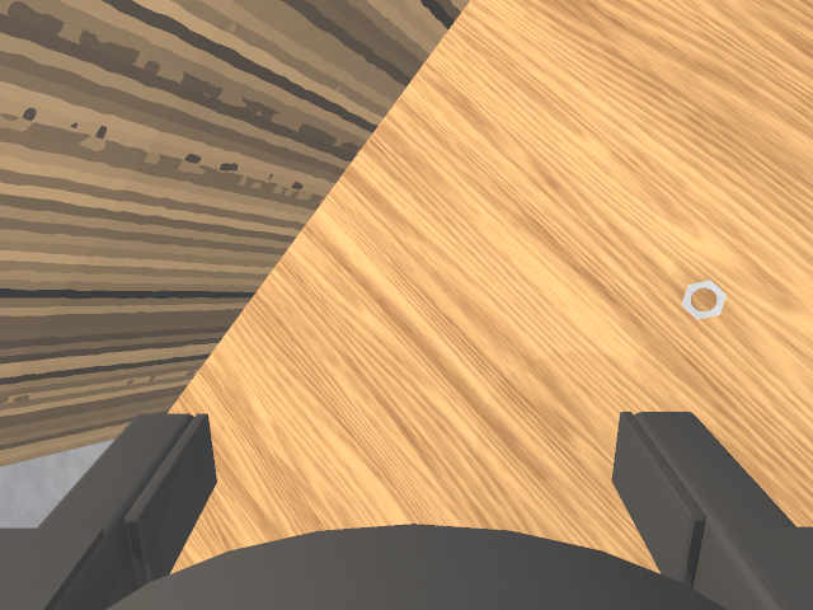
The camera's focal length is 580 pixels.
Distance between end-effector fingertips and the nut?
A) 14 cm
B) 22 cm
A
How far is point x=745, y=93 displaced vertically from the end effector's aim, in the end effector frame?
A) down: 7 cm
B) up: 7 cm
B
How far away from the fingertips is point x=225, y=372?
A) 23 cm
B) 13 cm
A
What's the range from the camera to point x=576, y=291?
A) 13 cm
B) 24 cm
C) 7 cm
B
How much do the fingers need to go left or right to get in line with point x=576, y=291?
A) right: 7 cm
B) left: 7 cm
A
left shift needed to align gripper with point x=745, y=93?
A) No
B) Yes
A
